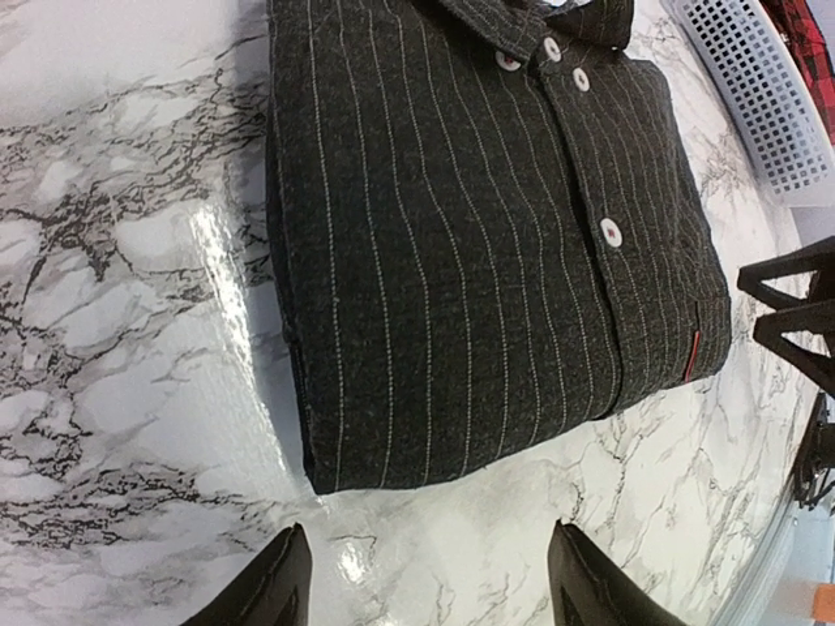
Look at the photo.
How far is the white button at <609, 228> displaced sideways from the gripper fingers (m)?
right by 0.066 m
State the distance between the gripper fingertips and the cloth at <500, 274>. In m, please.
0.074 m
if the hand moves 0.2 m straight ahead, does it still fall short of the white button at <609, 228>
no
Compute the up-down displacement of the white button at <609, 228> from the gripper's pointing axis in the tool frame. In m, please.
up by 0.056 m
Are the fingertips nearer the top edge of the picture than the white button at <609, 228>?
no
